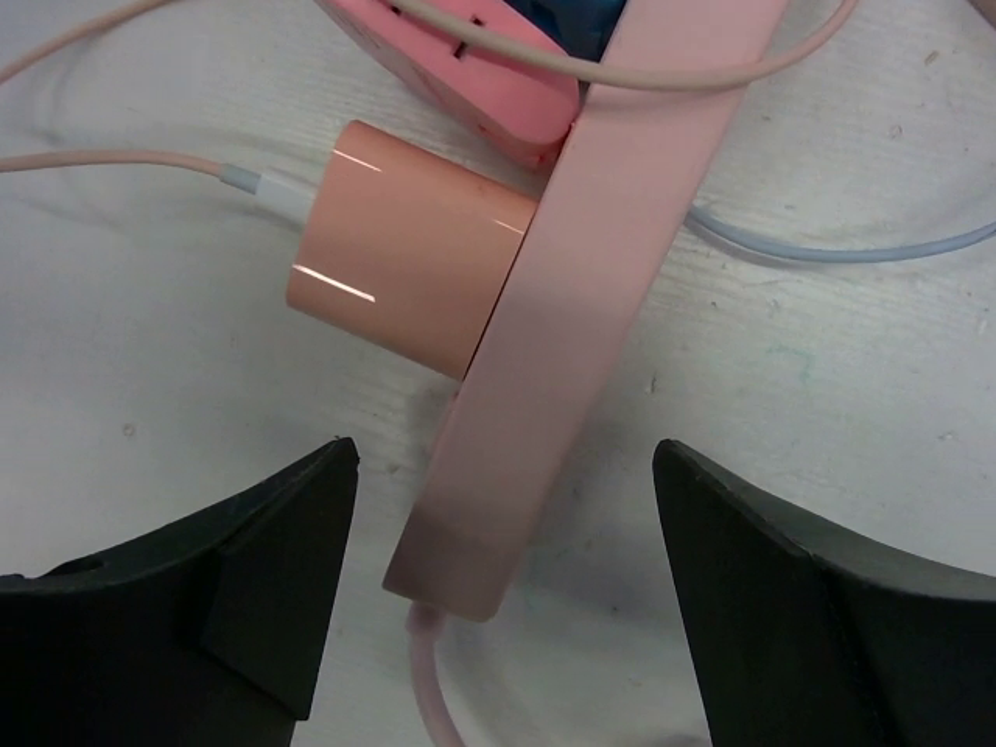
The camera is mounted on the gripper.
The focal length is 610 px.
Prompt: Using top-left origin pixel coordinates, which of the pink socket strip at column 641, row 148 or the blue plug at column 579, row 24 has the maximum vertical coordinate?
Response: the pink socket strip

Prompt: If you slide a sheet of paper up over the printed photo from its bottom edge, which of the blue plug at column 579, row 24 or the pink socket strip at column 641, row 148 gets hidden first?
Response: the pink socket strip

